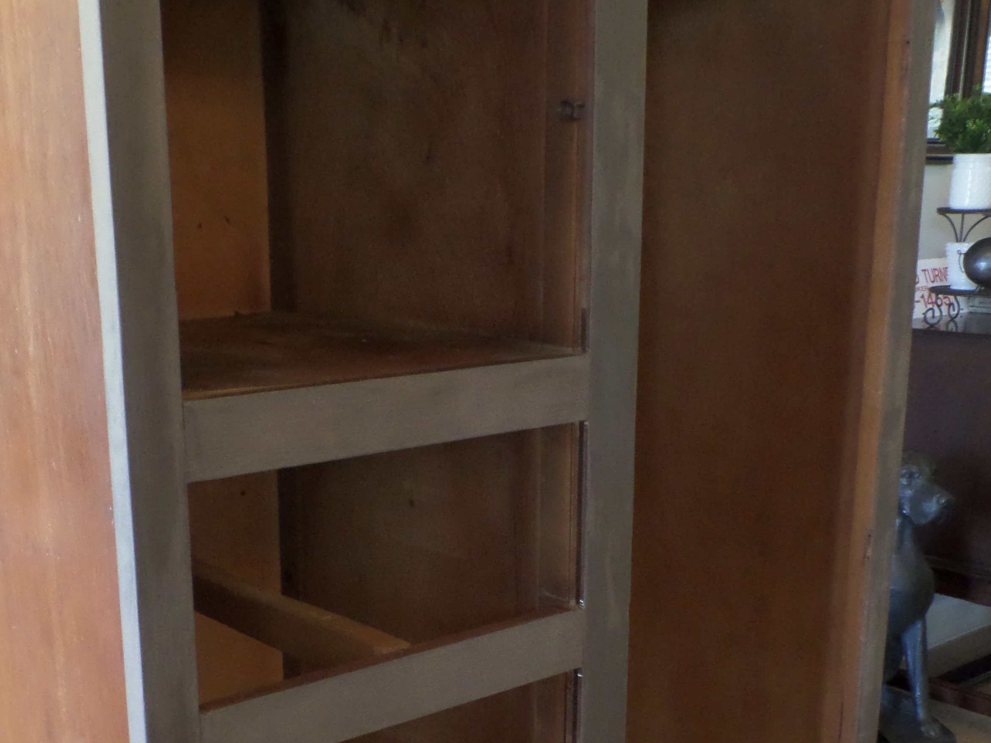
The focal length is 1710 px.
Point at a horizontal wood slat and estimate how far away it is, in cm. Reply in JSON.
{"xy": [381, 415], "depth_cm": 146.8}
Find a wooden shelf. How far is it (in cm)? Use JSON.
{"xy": [326, 350], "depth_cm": 168.5}
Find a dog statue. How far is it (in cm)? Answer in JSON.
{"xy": [909, 630], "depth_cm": 343.9}
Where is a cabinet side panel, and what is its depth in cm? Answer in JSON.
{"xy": [15, 532], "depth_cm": 153.9}
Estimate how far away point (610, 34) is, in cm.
154.3
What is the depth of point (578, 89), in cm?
156.4
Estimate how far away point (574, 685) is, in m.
1.674
